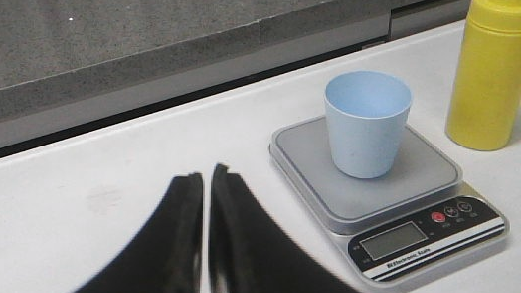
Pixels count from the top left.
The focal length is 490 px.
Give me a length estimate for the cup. 10.0 cm
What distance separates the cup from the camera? 47.4 cm
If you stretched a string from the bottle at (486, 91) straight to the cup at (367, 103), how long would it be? 12.6 cm
